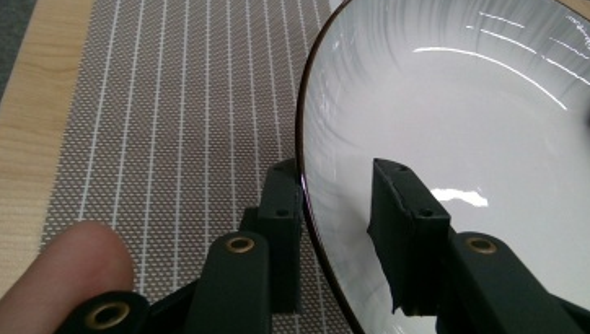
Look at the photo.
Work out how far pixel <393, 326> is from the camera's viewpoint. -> 9 cm
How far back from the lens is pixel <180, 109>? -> 19 cm
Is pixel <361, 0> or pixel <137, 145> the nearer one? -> Pixel <361, 0>
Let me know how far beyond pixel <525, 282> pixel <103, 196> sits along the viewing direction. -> 10 cm
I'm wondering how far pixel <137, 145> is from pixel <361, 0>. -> 12 cm
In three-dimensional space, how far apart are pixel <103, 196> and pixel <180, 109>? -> 6 cm
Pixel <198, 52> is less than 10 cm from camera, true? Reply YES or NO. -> NO
